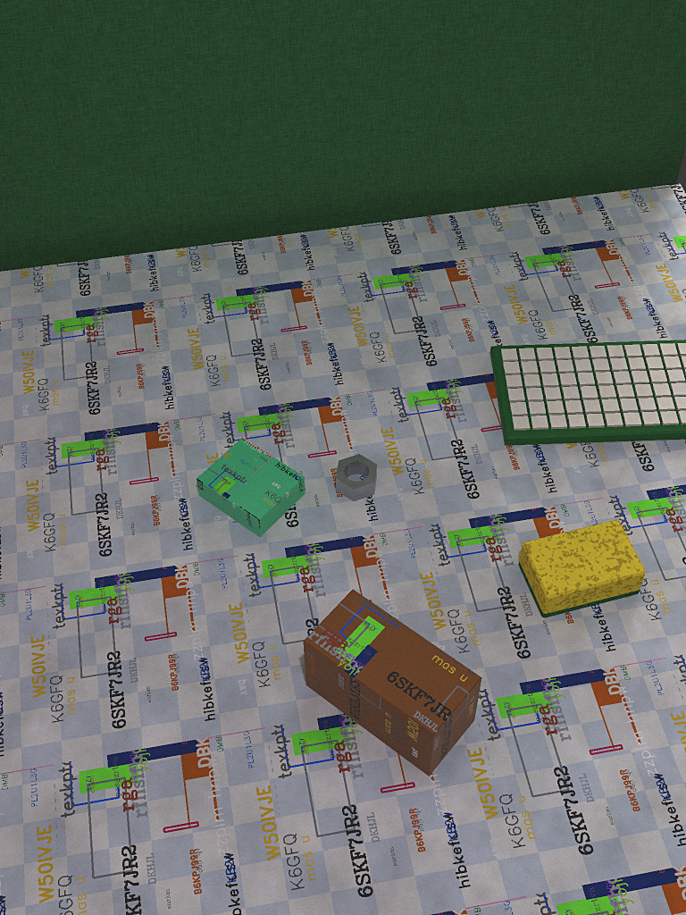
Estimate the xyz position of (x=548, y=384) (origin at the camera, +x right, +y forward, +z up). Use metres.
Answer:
(0.215, 1.264, 0.076)

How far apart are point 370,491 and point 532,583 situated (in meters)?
0.19

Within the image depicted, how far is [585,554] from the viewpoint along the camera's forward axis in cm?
110.7

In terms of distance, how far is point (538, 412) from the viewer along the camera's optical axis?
1.24 metres

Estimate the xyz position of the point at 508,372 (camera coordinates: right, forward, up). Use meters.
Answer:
(0.175, 1.275, 0.090)

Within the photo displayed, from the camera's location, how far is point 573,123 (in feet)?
4.68

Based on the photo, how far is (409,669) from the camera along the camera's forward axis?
3.242 feet

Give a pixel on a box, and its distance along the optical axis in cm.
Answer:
(251, 486), 116.9 cm

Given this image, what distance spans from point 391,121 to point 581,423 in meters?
0.42

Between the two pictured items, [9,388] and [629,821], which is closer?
[629,821]

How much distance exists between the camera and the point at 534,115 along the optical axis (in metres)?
1.41

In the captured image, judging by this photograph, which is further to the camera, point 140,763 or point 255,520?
point 255,520

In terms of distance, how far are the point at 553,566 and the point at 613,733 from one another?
6.12 inches

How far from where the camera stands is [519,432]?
1228 millimetres

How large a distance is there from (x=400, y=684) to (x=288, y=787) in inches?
5.25

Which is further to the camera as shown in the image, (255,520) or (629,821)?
(255,520)

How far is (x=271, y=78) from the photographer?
1.30 metres

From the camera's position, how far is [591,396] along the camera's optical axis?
1.25 meters
